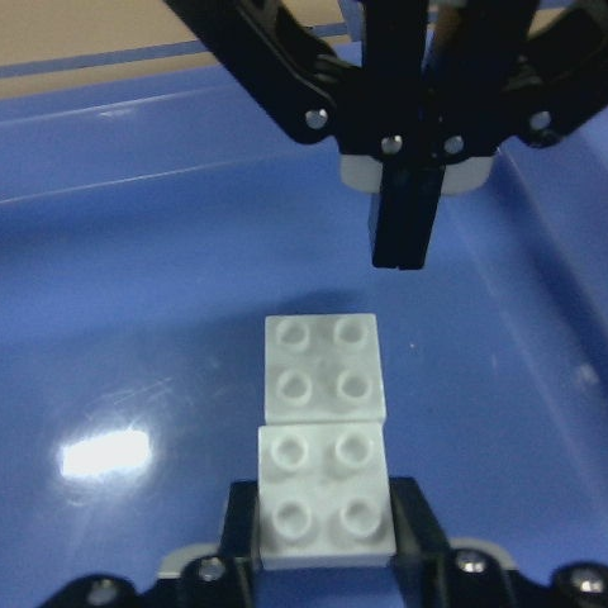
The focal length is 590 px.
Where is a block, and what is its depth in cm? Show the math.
Location: (322, 357)
Endpoints: (266, 370), (380, 367)
Span in pixels = √((380 - 266)² + (370 - 367)²) = 114 px
Physical span ≈ 3.1 cm
Distance from the camera = focal length × physical span / span in pixels = 590 × 3.1 / 114 = 16.0 cm
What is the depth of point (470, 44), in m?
0.12
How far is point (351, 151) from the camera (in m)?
0.14
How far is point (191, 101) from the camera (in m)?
0.21
